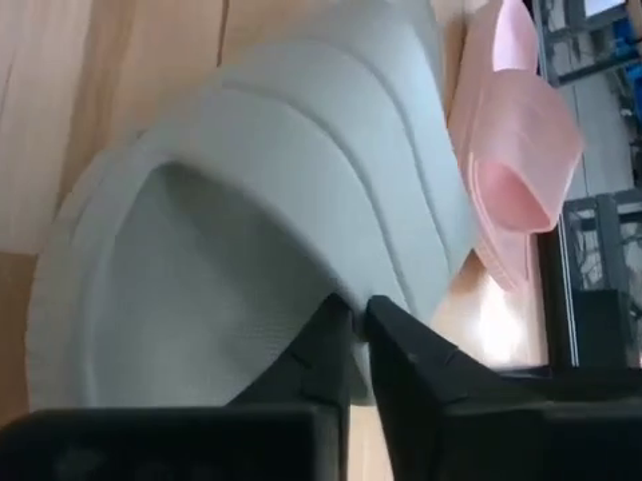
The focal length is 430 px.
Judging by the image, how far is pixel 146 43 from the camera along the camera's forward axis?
139 millimetres

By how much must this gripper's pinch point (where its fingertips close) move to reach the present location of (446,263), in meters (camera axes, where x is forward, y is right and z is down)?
(0.038, 0.030, -0.010)

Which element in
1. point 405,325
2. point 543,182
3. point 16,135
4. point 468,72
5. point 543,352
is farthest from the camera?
point 543,352

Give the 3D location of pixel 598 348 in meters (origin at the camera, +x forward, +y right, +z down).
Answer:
(2.151, 1.388, 0.538)

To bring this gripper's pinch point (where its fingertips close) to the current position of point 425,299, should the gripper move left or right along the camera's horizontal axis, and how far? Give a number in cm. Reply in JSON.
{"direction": "right", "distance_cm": 2.0}

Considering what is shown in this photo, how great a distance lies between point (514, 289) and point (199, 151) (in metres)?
0.249

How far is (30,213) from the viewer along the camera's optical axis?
0.107 metres

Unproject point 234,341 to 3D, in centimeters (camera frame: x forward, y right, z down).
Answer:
(13.2, -2.6, 3.0)

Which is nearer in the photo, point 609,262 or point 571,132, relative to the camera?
point 571,132

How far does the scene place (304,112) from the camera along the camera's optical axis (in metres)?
0.109

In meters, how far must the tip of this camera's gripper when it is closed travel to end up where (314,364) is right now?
0.041

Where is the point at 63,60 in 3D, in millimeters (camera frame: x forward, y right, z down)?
(119, -71, -49)

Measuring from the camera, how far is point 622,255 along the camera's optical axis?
251.7cm

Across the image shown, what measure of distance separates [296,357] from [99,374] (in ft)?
0.192

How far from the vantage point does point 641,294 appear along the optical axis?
2.468 meters

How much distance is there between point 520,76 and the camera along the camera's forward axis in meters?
0.279

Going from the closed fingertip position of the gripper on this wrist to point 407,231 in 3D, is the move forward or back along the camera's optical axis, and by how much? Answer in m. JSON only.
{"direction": "forward", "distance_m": 0.020}

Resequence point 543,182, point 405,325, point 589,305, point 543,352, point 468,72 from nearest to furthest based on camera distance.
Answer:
point 405,325 → point 543,182 → point 468,72 → point 543,352 → point 589,305

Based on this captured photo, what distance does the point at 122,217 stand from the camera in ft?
0.325

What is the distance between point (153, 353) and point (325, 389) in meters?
0.072

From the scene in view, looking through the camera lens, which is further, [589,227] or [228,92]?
[589,227]

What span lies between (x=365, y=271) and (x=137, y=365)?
0.208 ft

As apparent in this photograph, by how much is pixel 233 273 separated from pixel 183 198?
0.027 meters

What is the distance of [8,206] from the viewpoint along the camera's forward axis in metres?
0.104

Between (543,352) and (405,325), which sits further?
(543,352)

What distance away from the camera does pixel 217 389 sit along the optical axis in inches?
5.04

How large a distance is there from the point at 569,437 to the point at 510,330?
0.319m
